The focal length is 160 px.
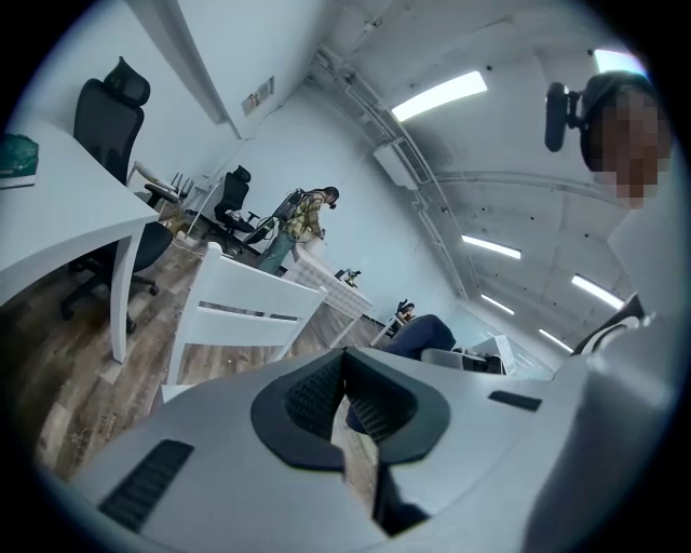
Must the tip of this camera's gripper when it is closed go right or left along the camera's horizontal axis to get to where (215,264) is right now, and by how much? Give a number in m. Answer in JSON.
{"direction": "left", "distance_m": 0.235}

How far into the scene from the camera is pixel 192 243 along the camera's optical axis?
1.448 metres

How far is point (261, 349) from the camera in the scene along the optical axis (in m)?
1.129

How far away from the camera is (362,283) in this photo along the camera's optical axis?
3605 mm

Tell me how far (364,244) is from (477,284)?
4443 millimetres

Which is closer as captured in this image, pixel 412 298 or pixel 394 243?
pixel 394 243

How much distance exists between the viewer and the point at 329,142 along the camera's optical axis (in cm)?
234.8

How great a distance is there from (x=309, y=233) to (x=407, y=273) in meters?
3.087

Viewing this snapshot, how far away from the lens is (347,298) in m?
1.603

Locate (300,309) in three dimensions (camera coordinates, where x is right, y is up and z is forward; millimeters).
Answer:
(-125, -109, 467)

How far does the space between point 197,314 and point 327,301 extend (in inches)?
51.01

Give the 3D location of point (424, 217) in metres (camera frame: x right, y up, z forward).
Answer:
(1.726, 1.162, 3.148)

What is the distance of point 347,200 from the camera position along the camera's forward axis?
2841mm

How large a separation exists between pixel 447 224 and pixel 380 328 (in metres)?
3.155

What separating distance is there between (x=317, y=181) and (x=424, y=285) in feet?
12.895

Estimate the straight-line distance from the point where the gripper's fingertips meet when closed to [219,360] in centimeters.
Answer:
112.7

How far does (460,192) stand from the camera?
275.0 centimetres

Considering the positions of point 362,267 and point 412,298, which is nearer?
point 362,267

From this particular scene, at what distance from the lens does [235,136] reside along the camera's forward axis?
1.658 m

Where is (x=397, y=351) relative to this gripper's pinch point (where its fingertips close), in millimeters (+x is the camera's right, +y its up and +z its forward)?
(47, -26, 40)

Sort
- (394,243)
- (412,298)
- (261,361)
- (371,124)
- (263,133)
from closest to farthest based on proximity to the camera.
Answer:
(261,361) < (263,133) < (371,124) < (394,243) < (412,298)

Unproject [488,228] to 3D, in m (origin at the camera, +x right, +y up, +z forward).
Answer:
(3.296, 1.001, 2.916)

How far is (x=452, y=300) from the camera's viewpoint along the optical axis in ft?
18.144

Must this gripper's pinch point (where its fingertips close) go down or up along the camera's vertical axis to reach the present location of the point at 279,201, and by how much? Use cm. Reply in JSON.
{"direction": "up", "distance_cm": 121.5}

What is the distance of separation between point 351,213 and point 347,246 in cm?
64.7

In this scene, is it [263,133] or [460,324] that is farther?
[460,324]

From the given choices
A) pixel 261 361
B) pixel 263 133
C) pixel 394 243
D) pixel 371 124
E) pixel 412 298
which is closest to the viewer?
pixel 261 361
